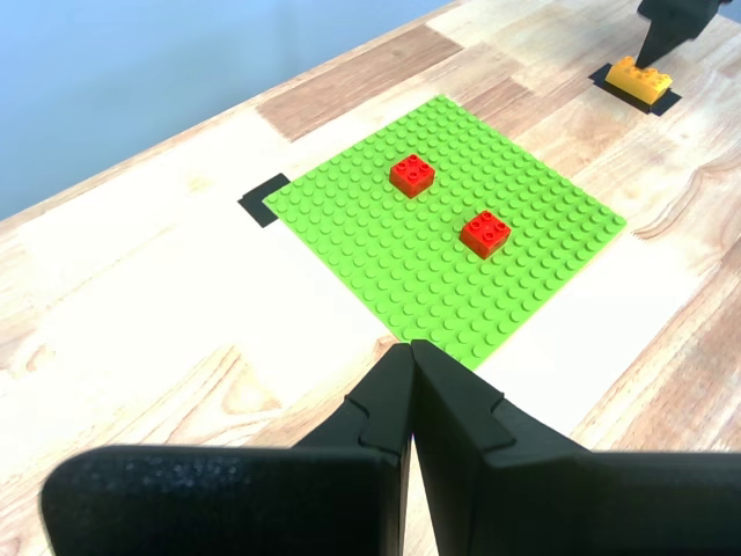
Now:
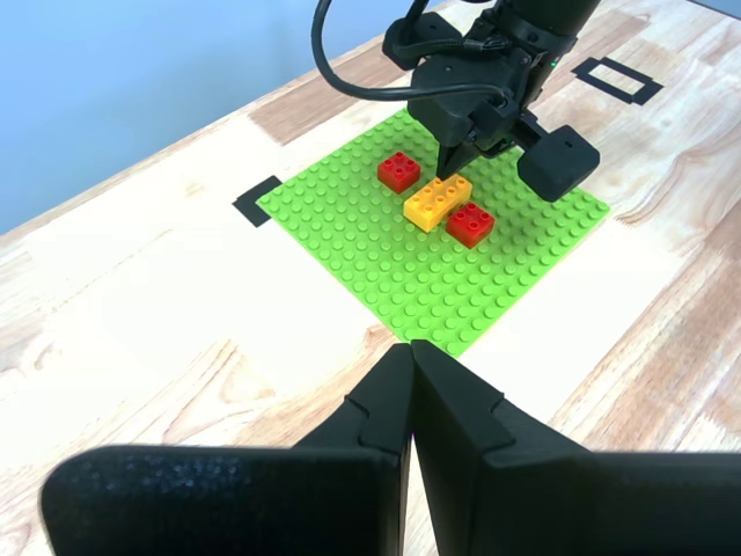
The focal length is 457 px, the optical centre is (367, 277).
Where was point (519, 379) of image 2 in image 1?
[532, 398]
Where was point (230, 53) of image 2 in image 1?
[234, 39]
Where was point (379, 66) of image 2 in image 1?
[391, 63]
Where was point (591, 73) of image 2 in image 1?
[608, 80]
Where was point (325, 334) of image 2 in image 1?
[334, 344]
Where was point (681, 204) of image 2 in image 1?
[698, 221]
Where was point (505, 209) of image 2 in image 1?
[520, 219]
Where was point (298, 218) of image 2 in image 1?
[306, 220]
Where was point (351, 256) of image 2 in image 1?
[361, 262]
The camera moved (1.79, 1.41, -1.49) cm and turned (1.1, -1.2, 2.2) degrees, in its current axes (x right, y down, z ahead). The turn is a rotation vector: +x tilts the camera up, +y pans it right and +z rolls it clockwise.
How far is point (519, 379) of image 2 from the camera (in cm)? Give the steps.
Same point in image 1: (532, 398)
Lens distortion: small
With the camera's turn undone = (532, 398) rotated by (-1.1, 1.2, -2.2) degrees = (549, 402)
Parallax in x = 549 - 519 = 30 px
Pixels from centre = 549 - 367 = 182 px
Depth = (focal length * move right - pixels from centre * move ahead) / parallax = (457 * 1.79 - 182 * (-1.49)) / 30 = (818.03 - (-271.18)) / 30 = 1089.21 / 30 = 36.3 cm
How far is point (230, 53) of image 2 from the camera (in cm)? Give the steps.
Same point in image 1: (234, 39)
Lens distortion: small
With the camera's turn undone = (234, 39) rotated by (-1.1, 1.2, -2.2) degrees = (237, 56)
Parallax in x = 237 - 230 = 7 px, too small to triangulate
Depth by eye ≈ 105.1 cm
